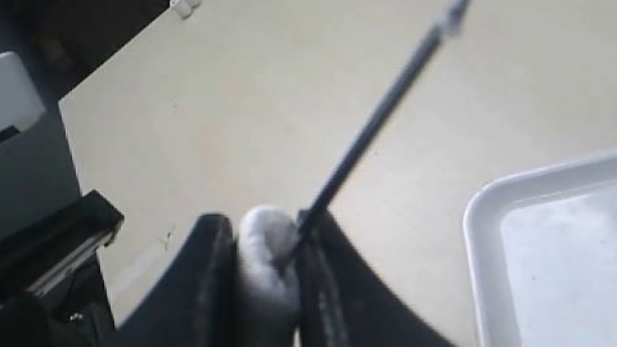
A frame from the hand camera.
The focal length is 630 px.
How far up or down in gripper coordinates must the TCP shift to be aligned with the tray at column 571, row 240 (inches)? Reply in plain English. In the gripper's own frame, the vertical correction needed to align with the tray at column 571, row 240 is 4.9 in down.
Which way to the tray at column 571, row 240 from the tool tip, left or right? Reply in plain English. In the photo, the tray at column 571, row 240 is found to the right of the gripper.
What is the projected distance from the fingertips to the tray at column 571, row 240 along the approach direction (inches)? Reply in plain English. The forward offset of the tray at column 571, row 240 from the gripper's fingertips along the gripper's axis is 7.5 in.
